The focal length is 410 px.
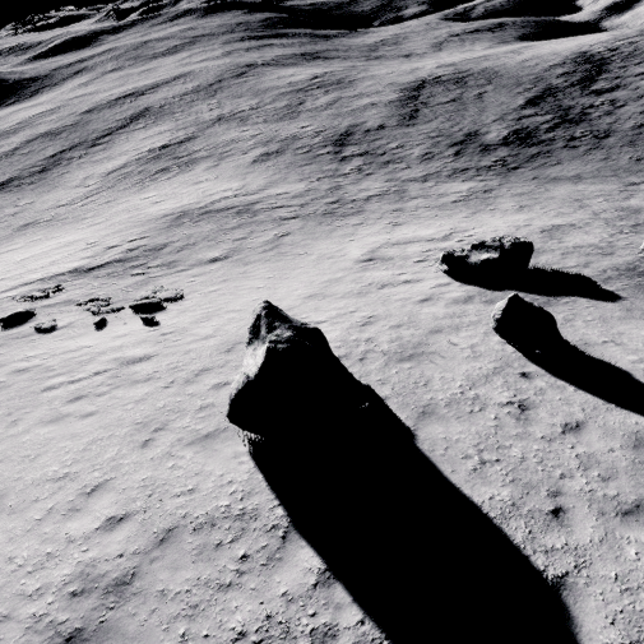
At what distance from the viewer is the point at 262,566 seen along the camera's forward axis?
624cm

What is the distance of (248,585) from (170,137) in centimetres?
5901

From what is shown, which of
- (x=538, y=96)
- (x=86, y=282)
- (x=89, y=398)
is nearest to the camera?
(x=89, y=398)

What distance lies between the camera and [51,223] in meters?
37.6

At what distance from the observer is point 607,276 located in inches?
648

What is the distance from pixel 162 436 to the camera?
9042 millimetres

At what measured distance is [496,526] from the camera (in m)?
6.63

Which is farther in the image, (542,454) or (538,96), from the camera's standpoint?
(538,96)

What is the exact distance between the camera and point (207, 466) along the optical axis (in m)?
8.13

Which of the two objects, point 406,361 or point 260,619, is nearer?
point 260,619

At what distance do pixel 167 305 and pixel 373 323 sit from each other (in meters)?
8.74

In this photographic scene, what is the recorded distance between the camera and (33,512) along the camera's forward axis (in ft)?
24.5

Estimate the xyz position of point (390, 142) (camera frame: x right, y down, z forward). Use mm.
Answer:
(6331, -16516, 39635)

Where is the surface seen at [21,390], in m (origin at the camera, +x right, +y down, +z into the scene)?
(-8.70, 2.01, 11.42)

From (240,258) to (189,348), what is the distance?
9.76 m

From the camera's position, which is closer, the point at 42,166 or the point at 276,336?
the point at 276,336

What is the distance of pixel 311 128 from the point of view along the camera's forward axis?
46.0 metres

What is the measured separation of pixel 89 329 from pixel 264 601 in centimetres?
1292

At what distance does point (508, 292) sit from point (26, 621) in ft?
52.1

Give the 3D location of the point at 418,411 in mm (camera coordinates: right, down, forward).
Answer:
(2188, 2054, 9183)

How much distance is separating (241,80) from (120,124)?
68.7ft

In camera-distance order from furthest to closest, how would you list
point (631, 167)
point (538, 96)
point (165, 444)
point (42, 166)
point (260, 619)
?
point (42, 166)
point (538, 96)
point (631, 167)
point (165, 444)
point (260, 619)

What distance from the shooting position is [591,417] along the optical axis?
8724 mm
